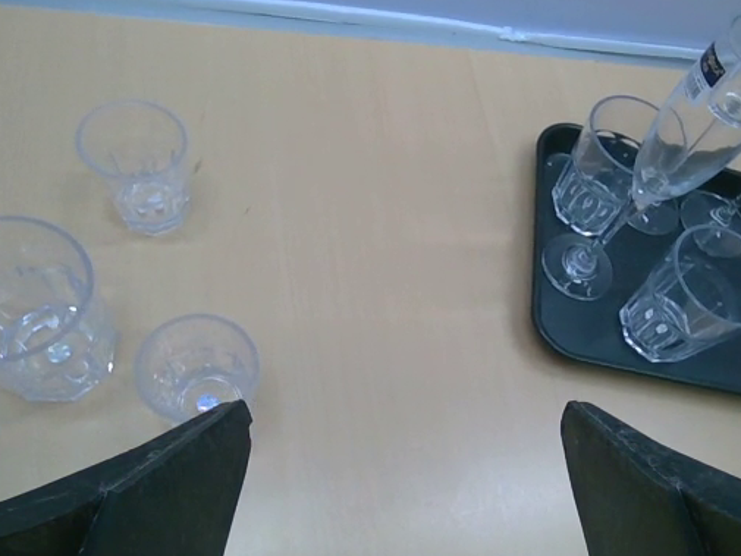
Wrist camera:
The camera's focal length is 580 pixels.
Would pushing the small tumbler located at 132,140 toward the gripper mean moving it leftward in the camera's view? no
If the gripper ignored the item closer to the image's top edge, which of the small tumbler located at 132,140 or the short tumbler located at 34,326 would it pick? the short tumbler
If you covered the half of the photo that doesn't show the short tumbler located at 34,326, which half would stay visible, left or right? left
